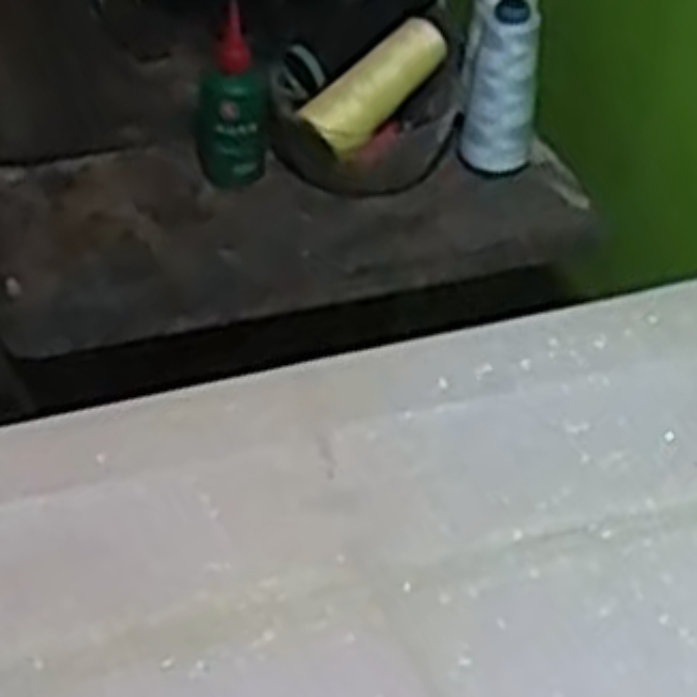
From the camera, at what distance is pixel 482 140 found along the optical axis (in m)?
1.007

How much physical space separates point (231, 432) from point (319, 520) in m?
0.068

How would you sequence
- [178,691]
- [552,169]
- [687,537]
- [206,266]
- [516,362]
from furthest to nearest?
1. [552,169]
2. [206,266]
3. [516,362]
4. [687,537]
5. [178,691]

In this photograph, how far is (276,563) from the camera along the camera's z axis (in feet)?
2.419

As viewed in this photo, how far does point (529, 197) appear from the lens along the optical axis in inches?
40.42

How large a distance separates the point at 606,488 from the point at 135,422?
249 mm

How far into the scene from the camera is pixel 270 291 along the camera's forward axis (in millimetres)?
935

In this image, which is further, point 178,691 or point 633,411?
point 633,411

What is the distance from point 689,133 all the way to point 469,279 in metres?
0.158

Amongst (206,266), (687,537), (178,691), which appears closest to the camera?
(178,691)

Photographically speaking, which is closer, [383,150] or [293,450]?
[293,450]

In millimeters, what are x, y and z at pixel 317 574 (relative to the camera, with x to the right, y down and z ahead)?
(-15, 111, 739)

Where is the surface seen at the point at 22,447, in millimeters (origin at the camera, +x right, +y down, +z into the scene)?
(-171, 52, 780)

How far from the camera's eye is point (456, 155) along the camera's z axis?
1.017 meters

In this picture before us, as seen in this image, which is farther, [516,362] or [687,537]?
[516,362]

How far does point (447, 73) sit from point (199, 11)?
200mm

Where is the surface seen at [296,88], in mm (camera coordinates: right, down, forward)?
(-34, -169, 983)

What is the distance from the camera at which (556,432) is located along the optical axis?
807mm

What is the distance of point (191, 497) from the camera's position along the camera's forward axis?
2.487ft

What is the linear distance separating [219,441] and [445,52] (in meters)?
0.354

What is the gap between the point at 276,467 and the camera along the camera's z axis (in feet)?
2.555

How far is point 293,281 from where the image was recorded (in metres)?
0.940

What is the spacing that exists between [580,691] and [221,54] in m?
0.462
